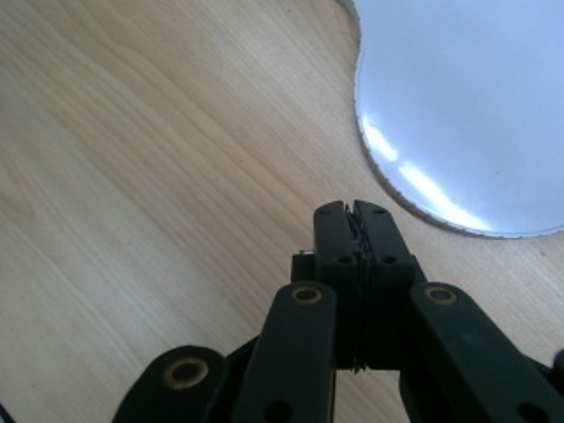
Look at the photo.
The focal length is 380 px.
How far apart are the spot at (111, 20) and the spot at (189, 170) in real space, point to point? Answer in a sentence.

My estimate is 12.0 centimeters.

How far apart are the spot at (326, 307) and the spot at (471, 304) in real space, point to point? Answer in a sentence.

My estimate is 2.6 centimeters.

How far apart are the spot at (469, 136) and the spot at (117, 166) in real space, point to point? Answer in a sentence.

My estimate is 22.0 centimeters.

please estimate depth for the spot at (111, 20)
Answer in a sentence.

That's 27.0 centimeters.

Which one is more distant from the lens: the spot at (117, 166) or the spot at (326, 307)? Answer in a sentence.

It would be the spot at (117, 166).

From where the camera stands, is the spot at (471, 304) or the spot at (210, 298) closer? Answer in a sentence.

That's the spot at (471, 304).

